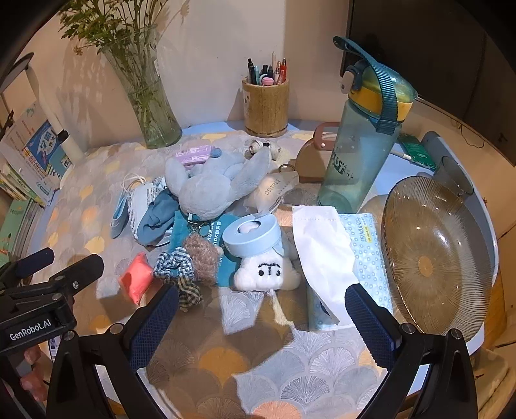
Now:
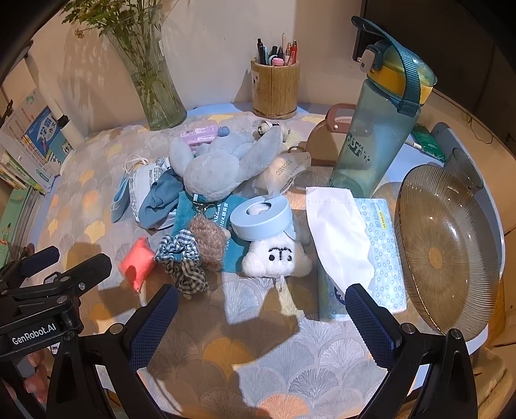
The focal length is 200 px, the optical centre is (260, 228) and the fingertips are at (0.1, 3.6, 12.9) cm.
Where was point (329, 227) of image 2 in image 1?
[315, 243]
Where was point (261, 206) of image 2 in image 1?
[251, 224]
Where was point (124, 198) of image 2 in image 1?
[123, 215]
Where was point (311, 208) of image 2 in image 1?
[297, 225]
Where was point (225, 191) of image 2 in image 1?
[218, 210]
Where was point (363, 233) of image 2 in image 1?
[348, 248]
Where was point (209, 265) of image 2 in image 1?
[204, 280]
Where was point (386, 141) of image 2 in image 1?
[369, 157]
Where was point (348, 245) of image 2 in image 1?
[333, 260]
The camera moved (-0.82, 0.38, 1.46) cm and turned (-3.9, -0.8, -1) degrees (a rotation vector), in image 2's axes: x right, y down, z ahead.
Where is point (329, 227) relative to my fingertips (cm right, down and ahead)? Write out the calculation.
Match in image 1: (315, 243)
Lens distortion: too large to triangulate
Depth ~ 18.2 cm
Right of the camera ~ 6.6 cm
Down from the camera ~ -0.1 cm
Offset = (right, down, depth) - fingertips = (6.6, -0.1, 18.2) - (0.1, 3.6, 12.9) = (6.5, -3.7, 5.3) cm
Would the fingertips close on that exact spot? no
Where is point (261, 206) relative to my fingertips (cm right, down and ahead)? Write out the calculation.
Match in image 1: (251, 224)
Lens distortion: small
With the camera's turn undone = (251, 224) rotated by (3.9, 0.8, 1) degrees = (254, 210)
Shift in x = 254 - 261 = -7 px, too small to triangulate
Depth ~ 22.5 cm
Right of the camera = (x - centre x) * depth / focal length = (261 - 260) * 22.5 / 200 = 0.1 cm
Down from the camera = (y - centre y) * depth / focal length = (206 - 228) * 22.5 / 200 = -2.5 cm
Offset = (right, down, depth) - fingertips = (0.1, -2.5, 22.5) - (0.1, 3.6, 12.9) = (0.0, -6.1, 9.6) cm
Would the fingertips close on that exact spot? no
